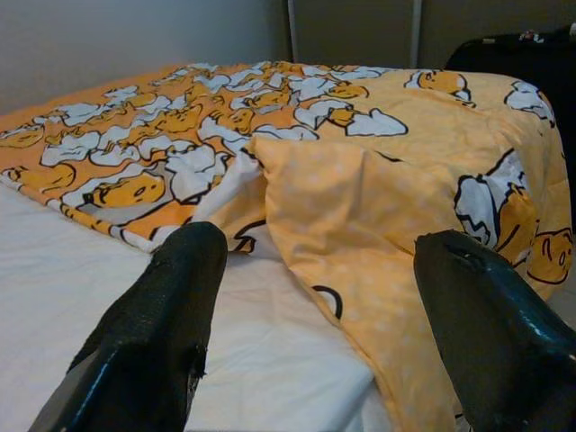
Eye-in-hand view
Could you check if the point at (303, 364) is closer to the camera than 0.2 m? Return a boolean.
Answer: false
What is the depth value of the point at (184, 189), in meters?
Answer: approximately 0.540 m
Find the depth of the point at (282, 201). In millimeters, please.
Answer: approximately 359 mm
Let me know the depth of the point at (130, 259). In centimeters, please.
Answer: approximately 45.6 cm
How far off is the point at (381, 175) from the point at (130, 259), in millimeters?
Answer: approximately 316 mm
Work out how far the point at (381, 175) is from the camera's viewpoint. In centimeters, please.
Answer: approximately 37.8 cm
